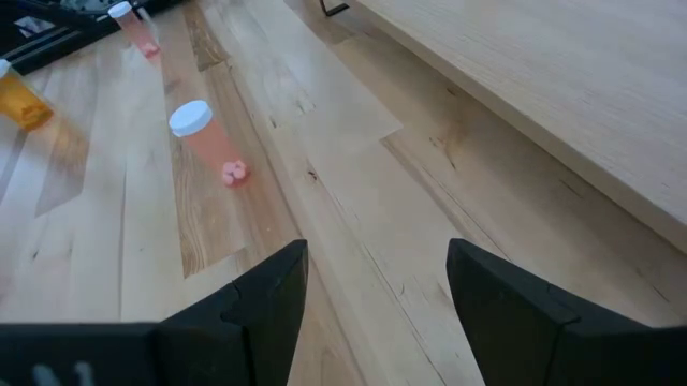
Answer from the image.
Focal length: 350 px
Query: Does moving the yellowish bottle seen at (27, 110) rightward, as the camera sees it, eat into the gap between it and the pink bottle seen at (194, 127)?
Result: Yes.
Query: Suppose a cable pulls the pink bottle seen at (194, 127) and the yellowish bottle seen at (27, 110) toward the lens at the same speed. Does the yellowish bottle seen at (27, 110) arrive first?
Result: No.
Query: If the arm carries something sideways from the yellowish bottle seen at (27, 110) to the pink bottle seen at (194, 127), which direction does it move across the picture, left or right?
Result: Right.
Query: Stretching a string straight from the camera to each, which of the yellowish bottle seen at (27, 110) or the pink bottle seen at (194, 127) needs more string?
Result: The yellowish bottle.
